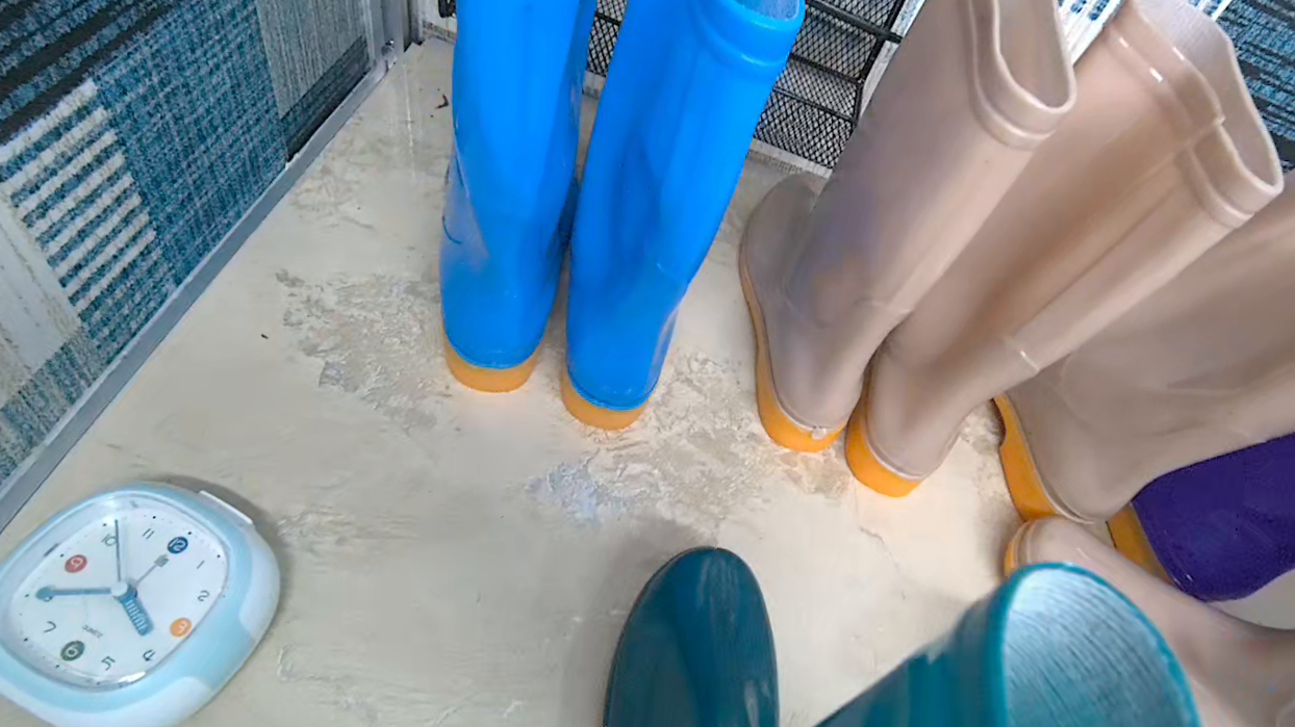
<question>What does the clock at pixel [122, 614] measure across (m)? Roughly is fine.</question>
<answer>approx. 0.10 metres</answer>
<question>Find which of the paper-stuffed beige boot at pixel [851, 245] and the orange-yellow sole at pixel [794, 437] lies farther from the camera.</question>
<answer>the orange-yellow sole</answer>
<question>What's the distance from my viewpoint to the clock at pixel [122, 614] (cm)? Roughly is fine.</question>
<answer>approx. 30 centimetres</answer>
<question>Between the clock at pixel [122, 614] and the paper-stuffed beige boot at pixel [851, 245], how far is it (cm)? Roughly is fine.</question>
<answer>approx. 36 centimetres</answer>
